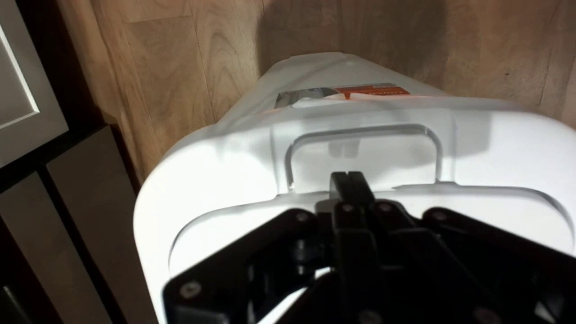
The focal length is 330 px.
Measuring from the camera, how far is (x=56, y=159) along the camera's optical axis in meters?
0.596

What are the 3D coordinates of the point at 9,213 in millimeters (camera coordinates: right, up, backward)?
(-418, -75, -493)

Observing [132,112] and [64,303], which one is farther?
[132,112]

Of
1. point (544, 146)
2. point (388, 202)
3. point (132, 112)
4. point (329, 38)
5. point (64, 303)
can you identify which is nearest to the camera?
point (388, 202)

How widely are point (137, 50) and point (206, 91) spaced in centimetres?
17.1

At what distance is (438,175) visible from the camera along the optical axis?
7.51 inches

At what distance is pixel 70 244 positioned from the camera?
607 mm

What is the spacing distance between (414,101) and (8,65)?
66.7cm

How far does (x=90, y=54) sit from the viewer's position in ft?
2.430

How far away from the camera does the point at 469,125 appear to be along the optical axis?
0.185m

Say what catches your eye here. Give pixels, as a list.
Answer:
- bin [330, 72]

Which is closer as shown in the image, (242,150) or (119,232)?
(242,150)

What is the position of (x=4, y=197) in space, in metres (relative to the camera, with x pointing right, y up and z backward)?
(-0.420, -0.051, -0.488)

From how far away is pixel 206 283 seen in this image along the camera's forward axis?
8.8 cm

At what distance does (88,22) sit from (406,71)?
0.702 meters

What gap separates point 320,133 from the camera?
19.0cm

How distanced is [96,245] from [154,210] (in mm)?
579

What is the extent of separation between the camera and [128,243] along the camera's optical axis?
793 millimetres
